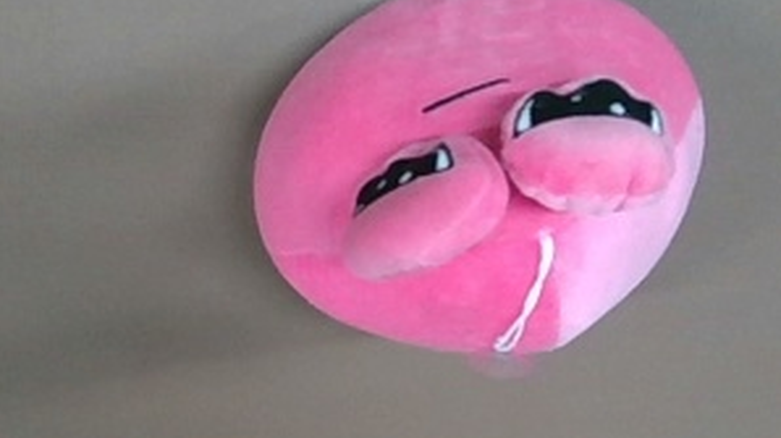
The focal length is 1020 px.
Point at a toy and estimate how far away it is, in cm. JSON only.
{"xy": [480, 158], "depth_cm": 33.5}
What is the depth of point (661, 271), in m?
0.525
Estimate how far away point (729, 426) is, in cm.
55.4
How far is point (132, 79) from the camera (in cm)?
49.0
